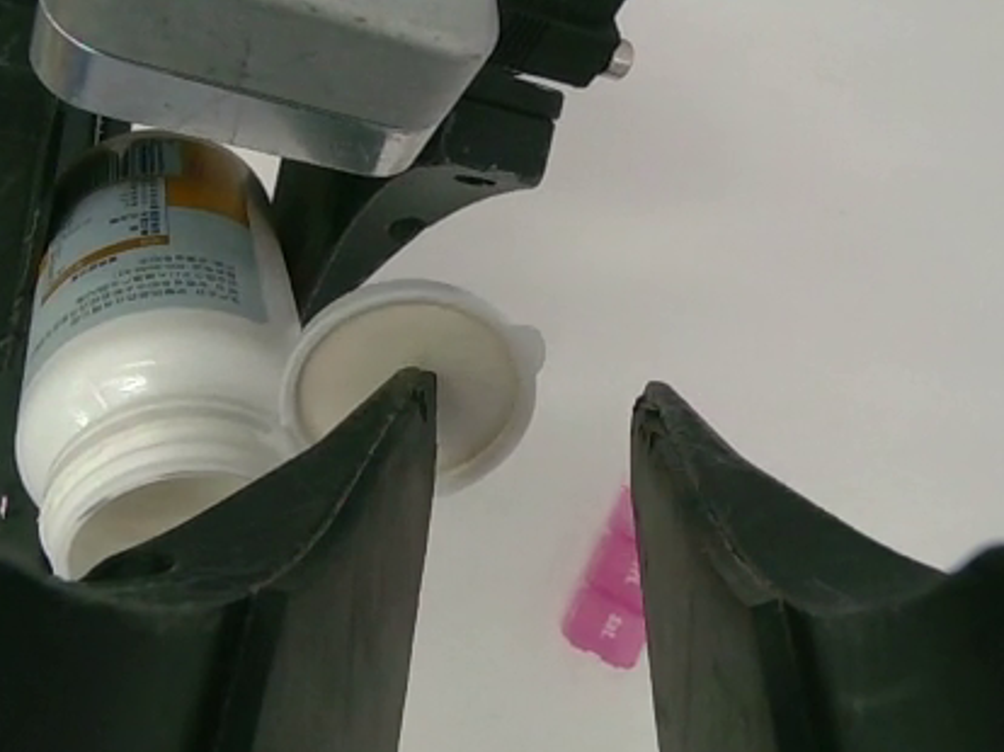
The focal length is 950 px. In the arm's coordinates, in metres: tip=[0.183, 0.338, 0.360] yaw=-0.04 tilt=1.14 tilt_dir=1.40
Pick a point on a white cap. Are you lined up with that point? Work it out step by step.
White cap: pixel (394, 326)
Going straight down, the gripper lands at: (498, 412)
Error right in the image ≈ -0.021 m
Error up in the image ≈ 0.012 m
Image right, in the arm's axes = (cos(yaw), sin(yaw)) = (cos(-0.04), sin(-0.04)) = (0.999, -0.040)
Image up, in the arm's axes = (-sin(yaw), cos(yaw)) = (0.040, 0.999)
Move = error right × image right + error up × image up = -0.021 × (0.999, -0.040) + 0.012 × (0.040, 0.999) = (-0.020, 0.013) m
Goal = tip + move = (0.183, 0.338) + (-0.020, 0.013) = (0.163, 0.351) m
Length of the move = √((-0.020)² + 0.013²) = 0.024 m
Lined up (within 0.02 m)? 0.024 ≥ 0.02, so no
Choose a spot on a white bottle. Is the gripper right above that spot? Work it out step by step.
White bottle: pixel (163, 309)
Going straight down, the gripper lands at: (498, 412)
Error right in the image ≈ -0.058 m
Error up in the image ≈ 0.015 m
Image right, in the arm's axes = (cos(yaw), sin(yaw)) = (cos(-0.04), sin(-0.04)) = (0.999, -0.040)
Image up, in the arm's axes = (-sin(yaw), cos(yaw)) = (0.040, 0.999)
Move = error right × image right + error up × image up = -0.058 × (0.999, -0.040) + 0.015 × (0.040, 0.999) = (-0.057, 0.017) m
Goal = tip + move = (0.183, 0.338) + (-0.057, 0.017) = (0.126, 0.355) m
Length of the move = √((-0.057)² + 0.017²) = 0.059 m
Lined up (within 0.02 m)? 0.059 ≥ 0.02, so no
